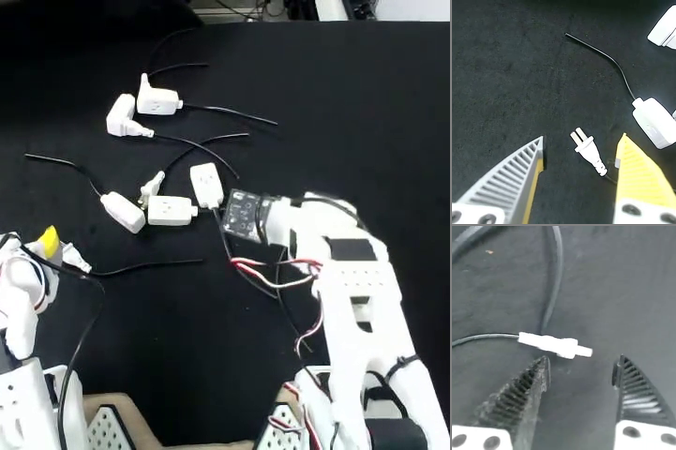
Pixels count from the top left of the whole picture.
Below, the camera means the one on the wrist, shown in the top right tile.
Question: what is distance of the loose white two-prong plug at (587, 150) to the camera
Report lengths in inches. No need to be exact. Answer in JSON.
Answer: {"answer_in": 9}

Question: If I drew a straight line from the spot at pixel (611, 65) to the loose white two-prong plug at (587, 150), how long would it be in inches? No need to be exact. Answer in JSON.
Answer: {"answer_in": 4}

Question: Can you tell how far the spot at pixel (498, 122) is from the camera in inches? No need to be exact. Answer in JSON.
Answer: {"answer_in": 9}

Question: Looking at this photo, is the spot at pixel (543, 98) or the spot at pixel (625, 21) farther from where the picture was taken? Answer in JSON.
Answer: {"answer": "spot at pixel (625, 21)"}

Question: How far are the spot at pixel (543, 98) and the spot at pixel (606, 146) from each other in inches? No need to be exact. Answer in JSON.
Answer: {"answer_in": 3}

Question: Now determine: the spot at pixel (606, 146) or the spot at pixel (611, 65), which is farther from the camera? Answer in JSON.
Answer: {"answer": "spot at pixel (611, 65)"}

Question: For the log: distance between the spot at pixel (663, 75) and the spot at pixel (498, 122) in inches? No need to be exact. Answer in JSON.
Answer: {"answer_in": 8}

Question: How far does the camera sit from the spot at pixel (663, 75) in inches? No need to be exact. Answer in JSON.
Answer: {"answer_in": 11}

